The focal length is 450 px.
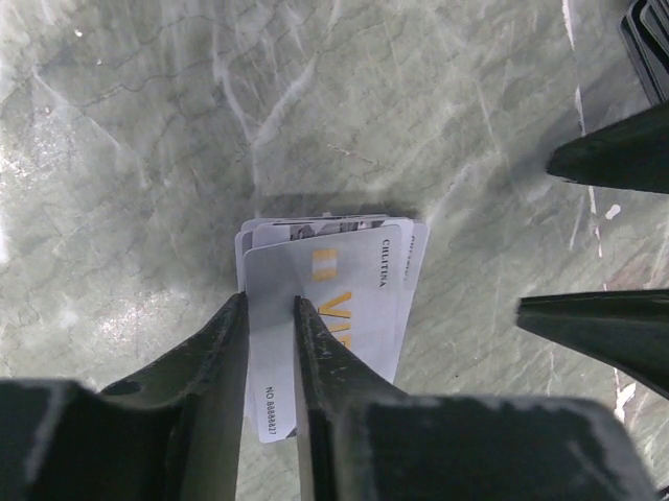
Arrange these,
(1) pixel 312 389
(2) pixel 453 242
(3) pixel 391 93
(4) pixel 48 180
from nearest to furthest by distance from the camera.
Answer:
(1) pixel 312 389, (4) pixel 48 180, (3) pixel 391 93, (2) pixel 453 242

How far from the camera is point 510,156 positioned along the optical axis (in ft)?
0.562

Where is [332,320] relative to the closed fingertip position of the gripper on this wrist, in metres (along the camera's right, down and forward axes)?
(0.020, 0.006, 0.011)

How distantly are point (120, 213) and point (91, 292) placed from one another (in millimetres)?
29

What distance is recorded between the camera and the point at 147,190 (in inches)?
5.20

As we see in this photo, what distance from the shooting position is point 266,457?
198 millimetres

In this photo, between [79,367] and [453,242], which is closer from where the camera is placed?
[79,367]

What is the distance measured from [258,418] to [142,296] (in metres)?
0.065

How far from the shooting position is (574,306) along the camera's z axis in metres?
0.127

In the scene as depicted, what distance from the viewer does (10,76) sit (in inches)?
4.26

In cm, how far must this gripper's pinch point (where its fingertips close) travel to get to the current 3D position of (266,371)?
2.9

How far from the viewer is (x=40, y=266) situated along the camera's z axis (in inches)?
5.13

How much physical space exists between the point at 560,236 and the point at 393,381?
0.093m

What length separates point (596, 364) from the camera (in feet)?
0.811

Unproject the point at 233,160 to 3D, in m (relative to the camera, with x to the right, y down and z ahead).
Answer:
(-0.031, -0.028, 0.137)

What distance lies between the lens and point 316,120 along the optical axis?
14.1cm

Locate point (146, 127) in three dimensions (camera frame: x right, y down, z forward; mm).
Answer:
(-54, -35, 125)

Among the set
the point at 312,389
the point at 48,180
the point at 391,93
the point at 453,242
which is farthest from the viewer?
the point at 453,242

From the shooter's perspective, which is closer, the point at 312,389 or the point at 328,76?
the point at 312,389

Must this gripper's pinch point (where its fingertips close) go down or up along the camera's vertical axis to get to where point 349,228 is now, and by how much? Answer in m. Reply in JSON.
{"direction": "up", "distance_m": 0.026}

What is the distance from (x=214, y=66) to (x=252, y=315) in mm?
78

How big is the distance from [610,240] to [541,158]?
0.062m

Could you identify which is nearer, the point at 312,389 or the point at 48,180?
the point at 312,389

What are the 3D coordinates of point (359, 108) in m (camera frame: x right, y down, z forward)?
(0.007, -0.045, 0.144)

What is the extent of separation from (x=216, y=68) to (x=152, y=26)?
2.0cm

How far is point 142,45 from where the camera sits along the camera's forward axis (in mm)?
116

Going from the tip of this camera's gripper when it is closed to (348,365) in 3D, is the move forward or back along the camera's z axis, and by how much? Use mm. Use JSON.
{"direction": "back", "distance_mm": 59}
